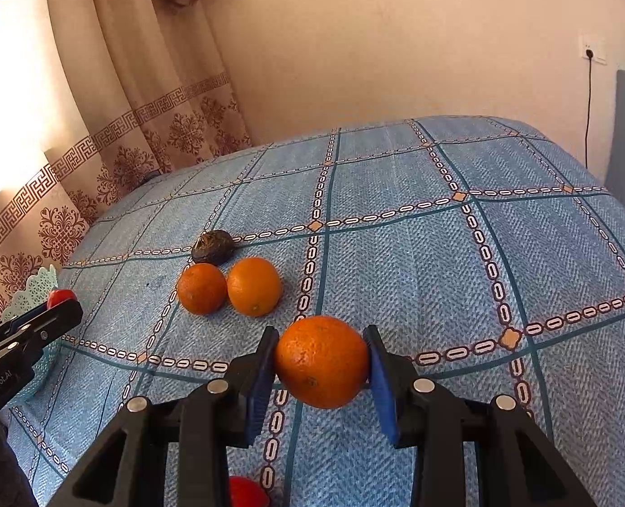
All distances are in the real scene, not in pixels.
- Can you measure the point at [324, 396] to the point at [525, 85]?
- ~1205 mm
- Give the depth of the point at [525, 85] relative to the camera.
- ~671 mm
- From where the camera sits, does the point at [220, 263] lie nearer than the point at [324, 396]? (Y/N)
- N
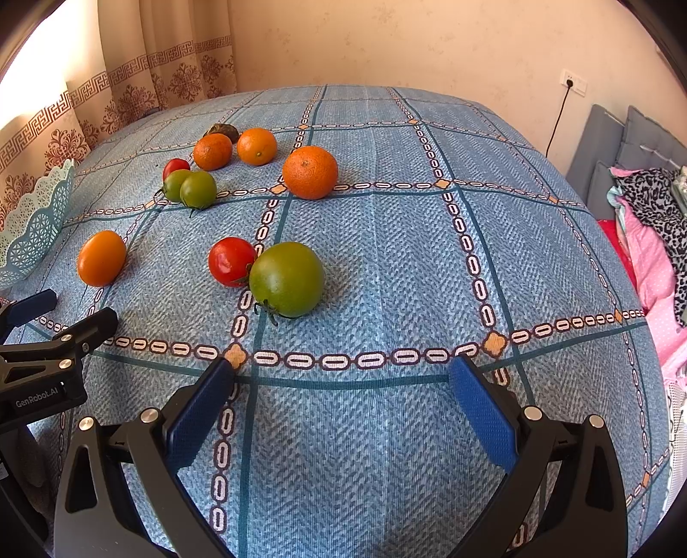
- Can you measure the point at [434, 268] to the point at [173, 365]?
- ~148 mm
- Give the depth of the point at [434, 268] relative to the camera.
- ~141 mm
- From where the camera sits, does the point at [212, 475] lie nearer than the point at [217, 276]? (Y/N)
- Y
